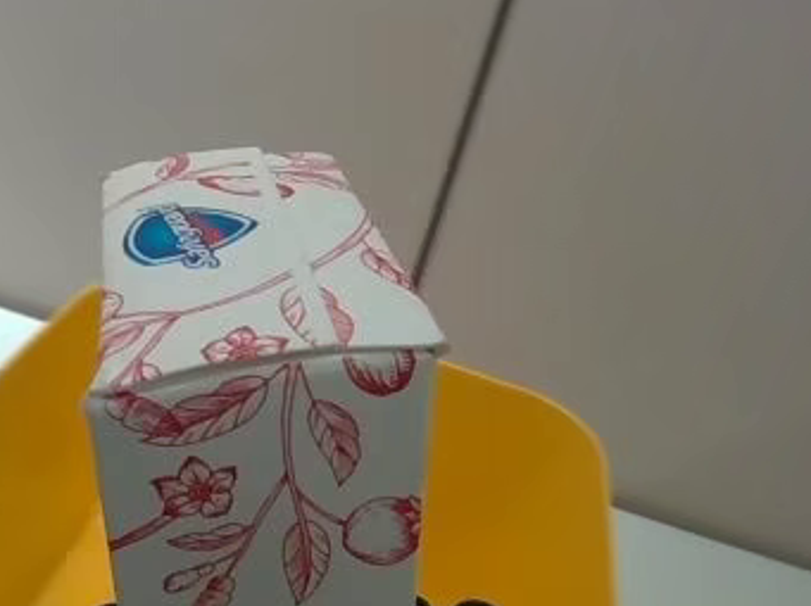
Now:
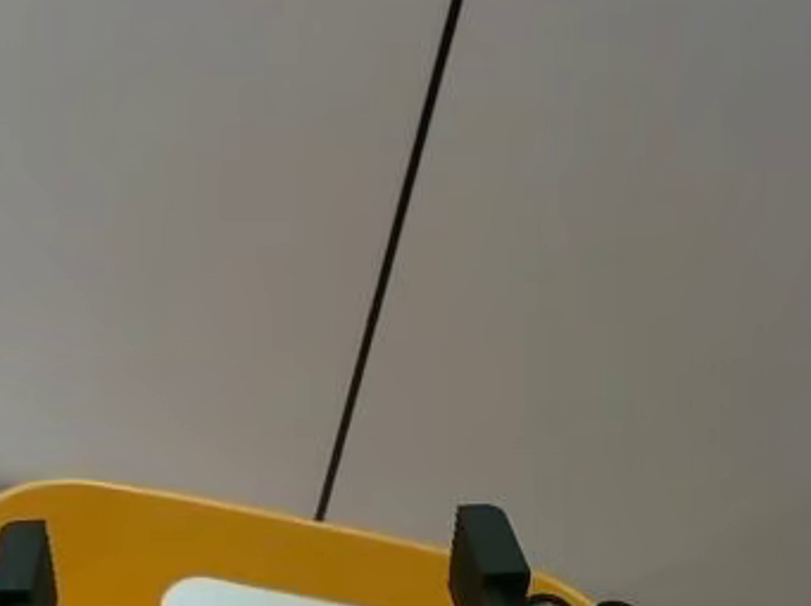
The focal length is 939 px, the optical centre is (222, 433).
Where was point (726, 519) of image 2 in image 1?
[739, 417]
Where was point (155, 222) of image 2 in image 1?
[256, 101]
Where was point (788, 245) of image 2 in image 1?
[804, 155]
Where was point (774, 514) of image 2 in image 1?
[783, 415]
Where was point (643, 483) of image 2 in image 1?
[664, 375]
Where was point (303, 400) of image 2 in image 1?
hidden
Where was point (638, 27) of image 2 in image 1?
out of view
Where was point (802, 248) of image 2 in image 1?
out of view
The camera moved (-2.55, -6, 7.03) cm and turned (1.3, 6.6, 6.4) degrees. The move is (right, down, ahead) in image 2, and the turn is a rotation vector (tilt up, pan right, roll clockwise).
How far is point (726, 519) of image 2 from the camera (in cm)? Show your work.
Same point in image 1: (739, 417)
Lens distortion: small
Without the rotation = (739, 417) rotated by (-1.3, -6.6, -6.4) degrees = (602, 390)
Parallax in y = 390 - 519 = -129 px
Pixels from centre = 390 - 433 = -43 px
Depth = (focal length * move down - pixels from centre * move ahead) / parallax = (939 * (-6) - (-43) * 7.03) / (-129) = (-5634 - (-302.29)) / (-129) = -5331.71 / (-129) = 41.3 cm
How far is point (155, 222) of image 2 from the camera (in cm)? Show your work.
Same point in image 1: (256, 101)
Lens distortion: small
Without the rotation = (256, 101) rotated by (-1.3, -6.6, -6.4) degrees = (112, 128)
Parallax in y = 128 - 222 = -94 px
Pixels from centre = 128 - 433 = -305 px
Depth = (focal length * move down - pixels from centre * move ahead) / parallax = (939 * (-6) - (-305) * 7.03) / (-94) = (-5634 - (-2144.15)) / (-94) = -3489.85 / (-94) = 37.1 cm
